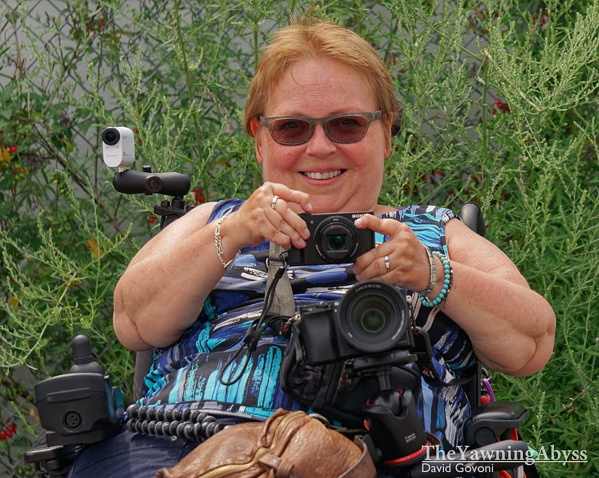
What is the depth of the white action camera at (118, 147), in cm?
203.2
